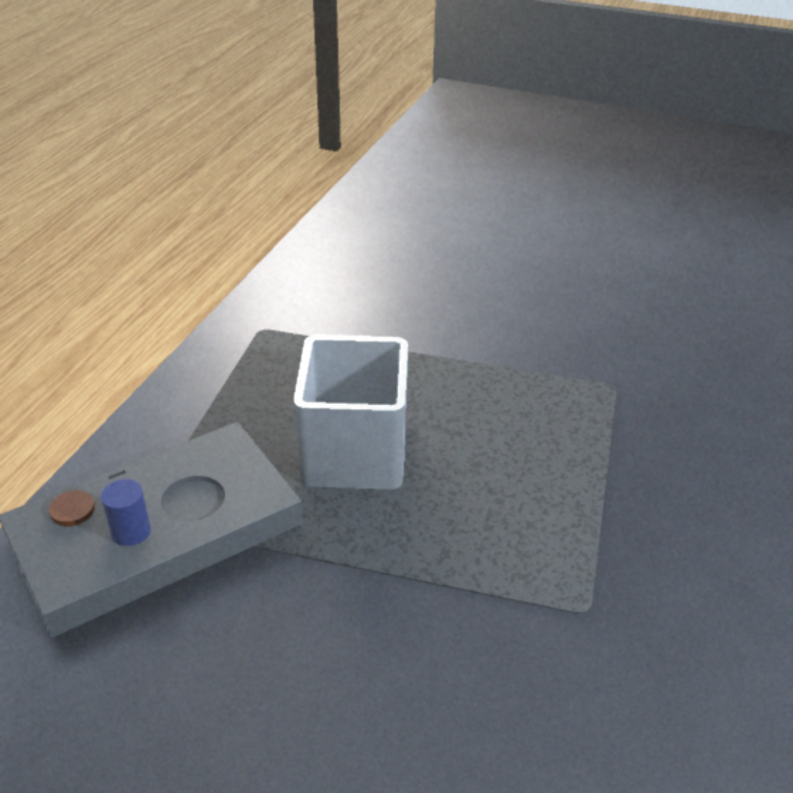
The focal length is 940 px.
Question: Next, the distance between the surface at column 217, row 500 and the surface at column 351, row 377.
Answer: 176 millimetres.

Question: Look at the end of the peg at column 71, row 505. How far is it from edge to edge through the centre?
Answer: 35 millimetres.

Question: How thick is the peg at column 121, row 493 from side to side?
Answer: 32 millimetres.

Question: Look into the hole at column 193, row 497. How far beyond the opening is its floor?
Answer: 6 millimetres.

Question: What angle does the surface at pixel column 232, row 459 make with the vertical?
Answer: 90°.

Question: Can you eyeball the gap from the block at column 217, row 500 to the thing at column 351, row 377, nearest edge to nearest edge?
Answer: 23 millimetres.

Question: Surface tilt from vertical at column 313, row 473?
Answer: 0°.

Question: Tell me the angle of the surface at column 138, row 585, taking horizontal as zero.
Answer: 90°.

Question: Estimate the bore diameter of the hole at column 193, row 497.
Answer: 53 millimetres.

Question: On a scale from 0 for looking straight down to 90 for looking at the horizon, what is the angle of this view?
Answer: 51°.

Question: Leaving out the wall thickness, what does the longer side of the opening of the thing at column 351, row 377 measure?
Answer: 91 millimetres.

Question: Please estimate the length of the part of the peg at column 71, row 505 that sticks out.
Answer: 6 millimetres.

